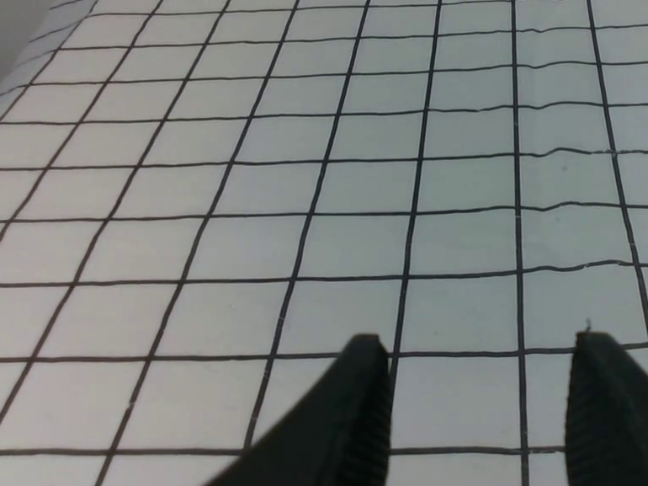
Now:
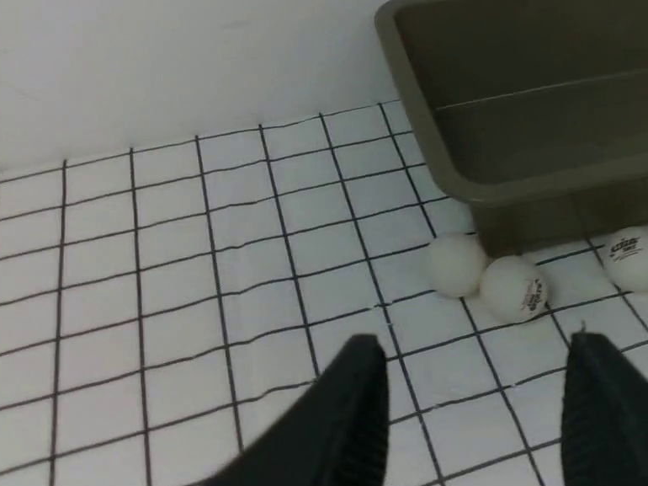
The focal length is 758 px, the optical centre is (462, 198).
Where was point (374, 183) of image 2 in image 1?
out of view
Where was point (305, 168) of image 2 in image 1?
out of view
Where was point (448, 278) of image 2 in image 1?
out of view
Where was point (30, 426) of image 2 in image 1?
[310, 135]
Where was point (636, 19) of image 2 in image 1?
out of view
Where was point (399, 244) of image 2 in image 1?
out of view
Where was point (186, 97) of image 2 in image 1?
out of view
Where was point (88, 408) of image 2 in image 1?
[367, 130]
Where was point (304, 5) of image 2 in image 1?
out of view
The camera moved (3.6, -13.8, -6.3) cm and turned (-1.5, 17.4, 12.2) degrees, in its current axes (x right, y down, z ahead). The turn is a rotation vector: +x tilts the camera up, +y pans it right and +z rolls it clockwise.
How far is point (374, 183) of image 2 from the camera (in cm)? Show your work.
In image 1: out of view, so can't triangulate
Depth ≈ 54.7 cm
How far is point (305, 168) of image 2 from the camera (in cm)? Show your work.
In image 1: out of view, so can't triangulate
Depth ≈ 56.1 cm
